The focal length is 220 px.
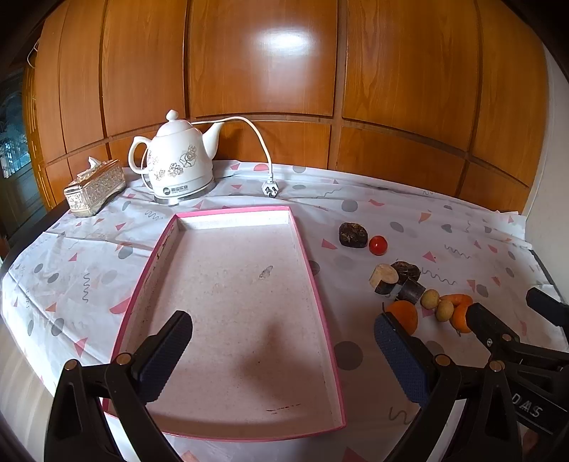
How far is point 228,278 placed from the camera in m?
0.248

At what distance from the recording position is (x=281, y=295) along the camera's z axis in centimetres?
23.1

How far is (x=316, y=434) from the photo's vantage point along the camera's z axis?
4.13 inches

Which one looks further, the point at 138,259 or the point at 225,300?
the point at 138,259

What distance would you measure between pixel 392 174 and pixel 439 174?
0.144 m

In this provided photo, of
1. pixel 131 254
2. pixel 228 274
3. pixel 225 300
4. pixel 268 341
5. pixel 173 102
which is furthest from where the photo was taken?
pixel 173 102

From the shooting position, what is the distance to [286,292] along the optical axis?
0.234 meters

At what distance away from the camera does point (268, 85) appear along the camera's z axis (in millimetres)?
397

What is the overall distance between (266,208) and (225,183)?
0.655 ft

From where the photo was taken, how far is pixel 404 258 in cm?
29.8

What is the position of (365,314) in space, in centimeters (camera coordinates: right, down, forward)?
(9.0, 7.2, 21.6)

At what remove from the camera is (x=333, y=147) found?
0.476 meters

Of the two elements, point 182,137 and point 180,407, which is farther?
point 182,137

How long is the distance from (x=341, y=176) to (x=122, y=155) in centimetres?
70.2

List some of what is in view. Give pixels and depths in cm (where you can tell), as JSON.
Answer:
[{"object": "silver tissue box", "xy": [94, 188]}, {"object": "wooden panel wall", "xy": [284, 71], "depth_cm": 37.0}, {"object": "white teapot kettle", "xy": [177, 160], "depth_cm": 36.4}, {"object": "cherry tomato", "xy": [377, 245], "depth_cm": 29.2}, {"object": "pink-rimmed shallow tray", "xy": [278, 284], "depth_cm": 24.3}]

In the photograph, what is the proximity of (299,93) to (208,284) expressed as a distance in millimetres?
439

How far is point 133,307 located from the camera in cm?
18.0

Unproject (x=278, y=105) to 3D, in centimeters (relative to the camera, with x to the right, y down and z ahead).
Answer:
(-0.7, -32.9, 42.6)
